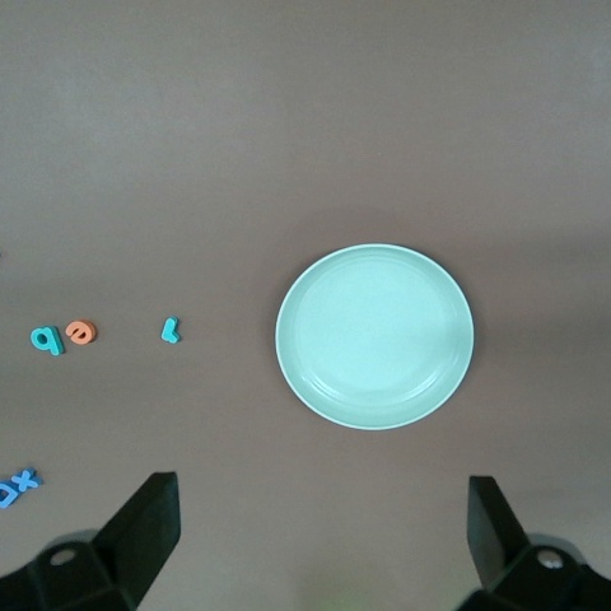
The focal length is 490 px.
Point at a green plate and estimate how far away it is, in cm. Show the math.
Pixel: (373, 336)
Edge pixels: (275, 337), (474, 337)
Size in the image = 474 − 275 = 199 px
True size ≈ 19.9 cm
Depth = focal length × true size / size in the image = 490 × 19.9 / 199 = 49.0 cm
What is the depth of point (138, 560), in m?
0.122
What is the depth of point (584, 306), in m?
0.509
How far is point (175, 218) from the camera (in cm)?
48.4
